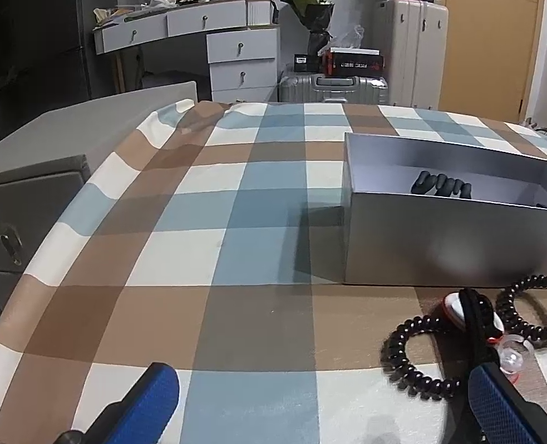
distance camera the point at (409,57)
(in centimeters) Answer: 144.9
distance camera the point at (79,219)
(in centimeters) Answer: 28.4
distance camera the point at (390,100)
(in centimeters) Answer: 157.5
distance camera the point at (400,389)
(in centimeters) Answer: 14.1
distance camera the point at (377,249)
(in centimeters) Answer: 18.7
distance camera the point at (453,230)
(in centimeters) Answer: 17.2
